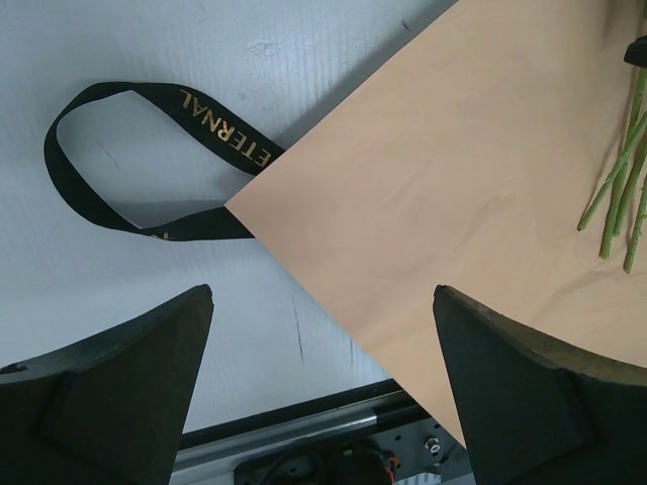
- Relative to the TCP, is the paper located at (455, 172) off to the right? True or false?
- true
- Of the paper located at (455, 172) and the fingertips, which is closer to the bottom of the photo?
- the fingertips
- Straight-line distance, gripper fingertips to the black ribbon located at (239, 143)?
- 11.7 cm
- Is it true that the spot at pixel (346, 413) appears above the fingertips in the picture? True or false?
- false
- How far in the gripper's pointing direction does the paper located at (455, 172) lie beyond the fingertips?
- 13.2 cm
